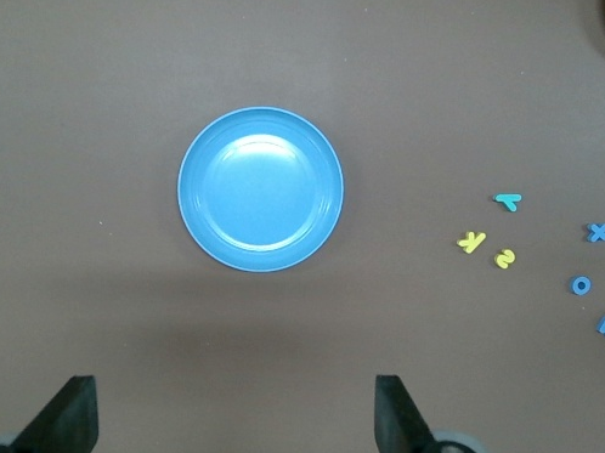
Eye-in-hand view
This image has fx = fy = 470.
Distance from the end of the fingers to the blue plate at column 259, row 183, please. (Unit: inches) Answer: 16.7in
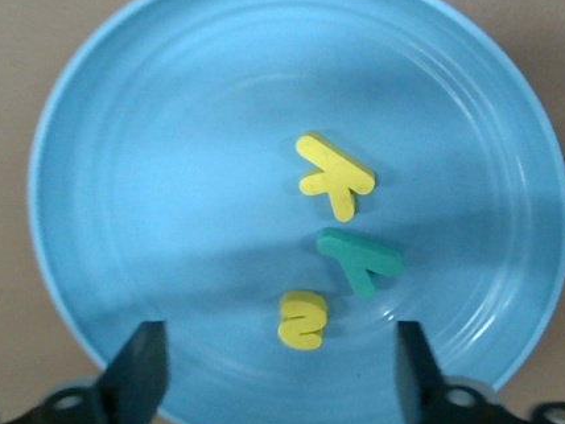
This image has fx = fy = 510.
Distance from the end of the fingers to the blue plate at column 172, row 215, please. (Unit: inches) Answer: 2.8in
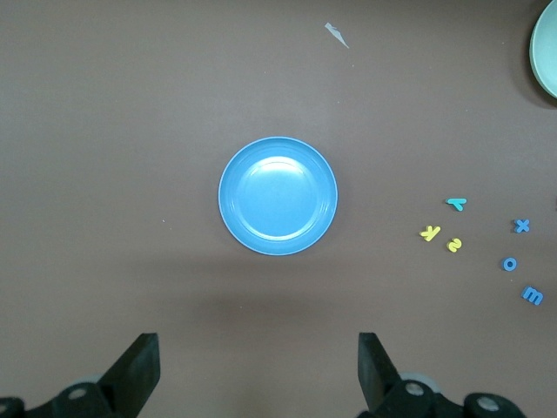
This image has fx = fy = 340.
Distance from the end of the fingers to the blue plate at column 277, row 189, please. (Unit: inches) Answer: 16.7in
